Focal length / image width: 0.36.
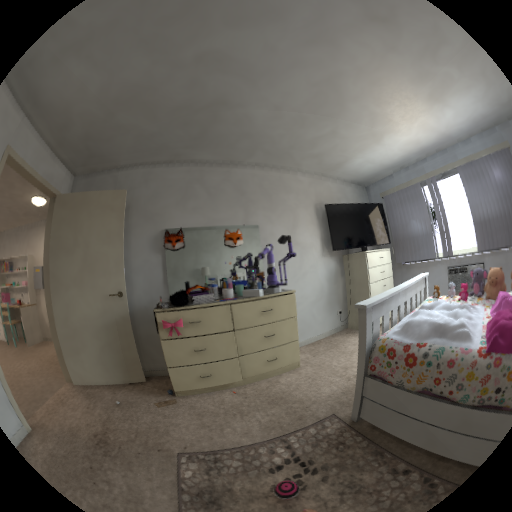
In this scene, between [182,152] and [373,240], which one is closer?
[182,152]

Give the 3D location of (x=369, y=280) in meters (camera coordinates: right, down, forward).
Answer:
(1.498, 0.323, 2.120)

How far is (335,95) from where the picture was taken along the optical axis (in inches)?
42.19

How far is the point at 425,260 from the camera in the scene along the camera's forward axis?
2.187 metres

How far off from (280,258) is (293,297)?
652 mm

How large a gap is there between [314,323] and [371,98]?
2.679m

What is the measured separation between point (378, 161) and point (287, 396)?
10.396 ft

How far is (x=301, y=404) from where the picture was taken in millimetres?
1051

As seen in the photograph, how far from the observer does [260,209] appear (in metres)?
2.211

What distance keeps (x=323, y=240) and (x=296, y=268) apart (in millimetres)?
622

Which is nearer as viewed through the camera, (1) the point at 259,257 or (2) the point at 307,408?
(2) the point at 307,408

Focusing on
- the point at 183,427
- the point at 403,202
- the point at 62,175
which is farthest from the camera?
the point at 403,202

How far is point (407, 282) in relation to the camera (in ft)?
3.363

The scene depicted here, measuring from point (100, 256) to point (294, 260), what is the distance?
2198 mm

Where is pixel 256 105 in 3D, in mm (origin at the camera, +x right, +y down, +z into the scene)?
(4, -1295, 1230)

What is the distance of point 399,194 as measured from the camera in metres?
2.357

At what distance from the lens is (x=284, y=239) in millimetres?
1425

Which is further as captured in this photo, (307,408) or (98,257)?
(98,257)

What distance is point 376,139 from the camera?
1623 mm

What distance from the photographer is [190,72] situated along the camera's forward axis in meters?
0.779

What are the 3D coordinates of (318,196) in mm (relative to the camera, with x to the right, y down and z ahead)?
(938, -893, 2581)

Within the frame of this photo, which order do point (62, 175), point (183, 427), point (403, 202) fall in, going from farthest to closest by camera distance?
point (403, 202) > point (62, 175) > point (183, 427)

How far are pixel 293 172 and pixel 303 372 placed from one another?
2.542 metres
